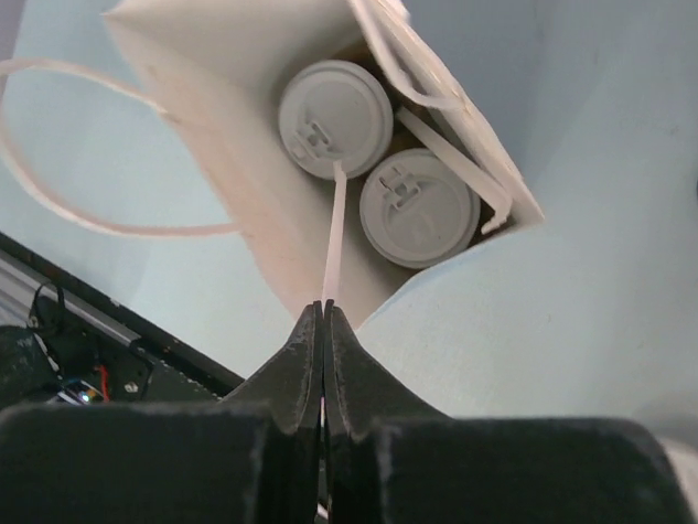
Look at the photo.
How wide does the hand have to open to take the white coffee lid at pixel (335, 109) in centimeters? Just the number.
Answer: 8.7
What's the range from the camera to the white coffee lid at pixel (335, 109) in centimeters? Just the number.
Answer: 35.9
